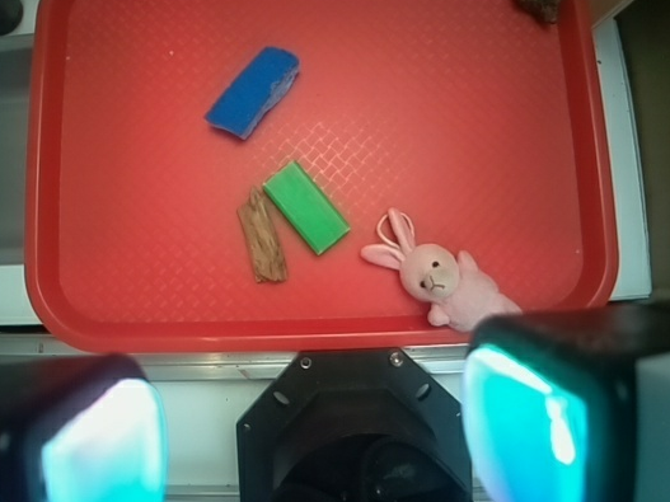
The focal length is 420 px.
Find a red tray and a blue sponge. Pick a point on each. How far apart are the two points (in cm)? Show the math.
Red tray: pixel (464, 74), depth ≈ 30.0 cm
Blue sponge: pixel (252, 93), depth ≈ 28.0 cm
Offset across the image ≈ 15.2 cm
Depth offset = 30.0 - 28.0 = 2.0 cm
Total distance = √(offset across the image² + depth offset²) = √(15.2² + 2.0²) = 15.3 cm
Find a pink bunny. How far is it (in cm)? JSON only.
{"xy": [440, 272], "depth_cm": 25.7}
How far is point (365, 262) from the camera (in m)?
0.290
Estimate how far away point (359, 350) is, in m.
0.274
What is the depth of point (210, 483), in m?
0.279
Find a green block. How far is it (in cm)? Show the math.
Position in the image: (307, 207)
Edge pixels: (277, 171), (336, 243)
Span in the image = √((336 - 277)² + (243 - 171)²) = 93 px
Real span ≈ 6.2 cm
Depth = focal length · real span / span in the image = 420 · 6.2 / 93 = 28.0 cm
